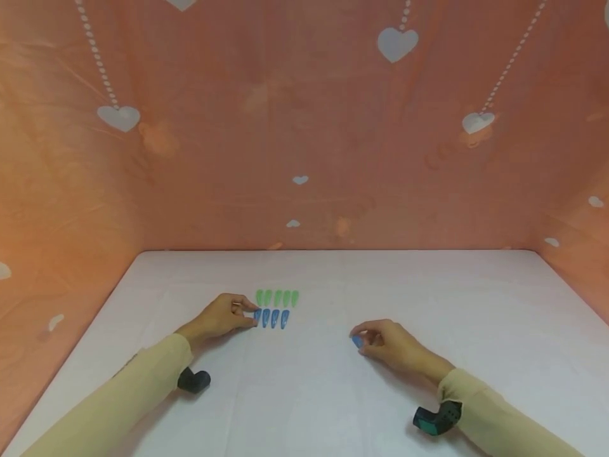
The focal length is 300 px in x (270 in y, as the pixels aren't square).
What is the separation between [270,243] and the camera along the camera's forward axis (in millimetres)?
742

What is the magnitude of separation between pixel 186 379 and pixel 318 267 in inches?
14.13

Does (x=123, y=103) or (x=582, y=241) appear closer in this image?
(x=123, y=103)

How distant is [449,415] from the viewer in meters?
0.392

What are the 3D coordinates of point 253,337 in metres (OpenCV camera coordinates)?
(-0.092, 0.220, 0.551)

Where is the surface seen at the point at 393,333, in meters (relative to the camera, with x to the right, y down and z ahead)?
(0.144, 0.189, 0.485)

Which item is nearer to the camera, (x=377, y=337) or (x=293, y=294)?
(x=377, y=337)

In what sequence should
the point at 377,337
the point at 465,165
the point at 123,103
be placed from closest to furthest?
the point at 123,103, the point at 377,337, the point at 465,165

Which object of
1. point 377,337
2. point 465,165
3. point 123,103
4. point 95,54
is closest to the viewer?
point 95,54

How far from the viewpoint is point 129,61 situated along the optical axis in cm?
41.9

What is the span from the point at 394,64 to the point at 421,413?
55.5 cm

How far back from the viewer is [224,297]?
557 millimetres

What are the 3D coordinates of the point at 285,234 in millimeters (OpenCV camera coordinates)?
(-46, 16, 725)

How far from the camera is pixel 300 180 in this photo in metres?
0.599

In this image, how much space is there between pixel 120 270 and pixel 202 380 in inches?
13.75

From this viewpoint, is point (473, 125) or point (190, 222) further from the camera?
point (190, 222)

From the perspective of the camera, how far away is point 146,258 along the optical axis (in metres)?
0.696

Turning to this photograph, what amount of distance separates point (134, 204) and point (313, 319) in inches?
17.02

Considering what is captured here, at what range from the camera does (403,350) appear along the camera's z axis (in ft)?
1.486

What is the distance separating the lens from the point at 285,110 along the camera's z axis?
1.574 feet

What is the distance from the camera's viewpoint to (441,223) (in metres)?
0.723

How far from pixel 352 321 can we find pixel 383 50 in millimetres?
513

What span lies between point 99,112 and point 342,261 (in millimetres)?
554
